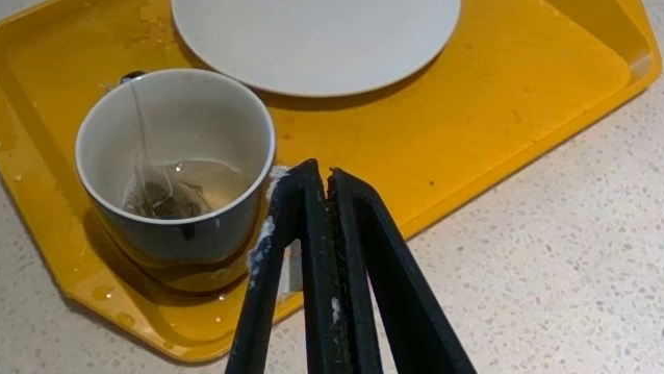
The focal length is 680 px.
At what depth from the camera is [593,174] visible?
0.430m

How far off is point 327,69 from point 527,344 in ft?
0.696

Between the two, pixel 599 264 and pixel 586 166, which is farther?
pixel 586 166

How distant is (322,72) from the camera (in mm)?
450

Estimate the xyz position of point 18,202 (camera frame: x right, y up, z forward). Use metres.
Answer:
(-0.172, -0.008, 0.356)

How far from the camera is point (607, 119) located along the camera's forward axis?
0.458m

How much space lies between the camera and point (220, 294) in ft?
1.181

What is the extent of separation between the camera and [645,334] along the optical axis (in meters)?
0.370

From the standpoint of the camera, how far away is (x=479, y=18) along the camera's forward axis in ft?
1.660

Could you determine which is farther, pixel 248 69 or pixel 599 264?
pixel 248 69

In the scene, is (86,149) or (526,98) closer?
(86,149)

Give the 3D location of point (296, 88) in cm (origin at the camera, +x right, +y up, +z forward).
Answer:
(-2.3, 6.3, 43.6)

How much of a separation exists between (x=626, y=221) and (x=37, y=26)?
15.95 inches

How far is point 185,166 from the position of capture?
0.358 m

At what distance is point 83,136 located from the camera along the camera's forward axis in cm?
29.6

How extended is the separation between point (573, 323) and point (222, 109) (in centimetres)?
21.7

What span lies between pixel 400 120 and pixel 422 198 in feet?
0.201

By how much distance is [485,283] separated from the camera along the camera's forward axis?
1.251 ft

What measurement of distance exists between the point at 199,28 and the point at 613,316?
12.25 inches

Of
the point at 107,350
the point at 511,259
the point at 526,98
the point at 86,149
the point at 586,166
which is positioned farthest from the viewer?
the point at 526,98

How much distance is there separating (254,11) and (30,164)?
194 millimetres

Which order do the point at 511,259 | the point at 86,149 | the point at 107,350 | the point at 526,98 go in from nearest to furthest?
the point at 86,149
the point at 107,350
the point at 511,259
the point at 526,98

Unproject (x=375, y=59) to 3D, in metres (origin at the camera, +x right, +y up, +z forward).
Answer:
(0.028, 0.084, 0.460)
